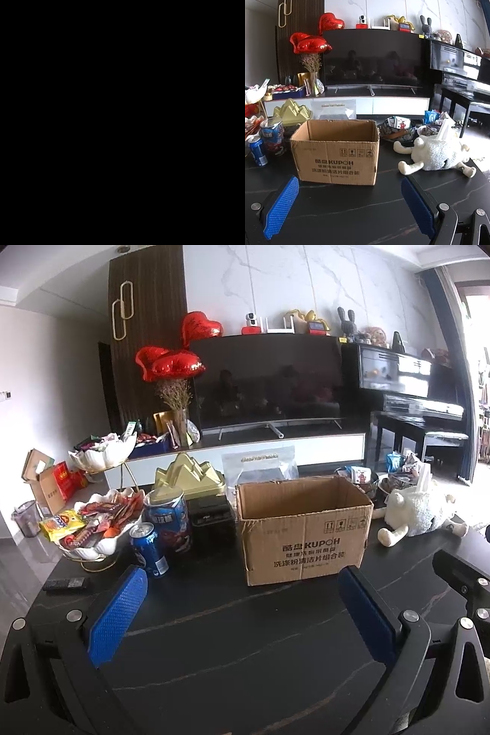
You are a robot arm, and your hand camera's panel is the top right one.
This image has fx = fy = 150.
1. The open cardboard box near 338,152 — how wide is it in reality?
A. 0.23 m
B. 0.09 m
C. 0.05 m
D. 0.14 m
A
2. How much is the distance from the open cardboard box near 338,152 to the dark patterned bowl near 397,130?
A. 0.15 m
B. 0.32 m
B
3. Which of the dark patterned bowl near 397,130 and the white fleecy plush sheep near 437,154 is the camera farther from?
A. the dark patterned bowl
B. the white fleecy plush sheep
A
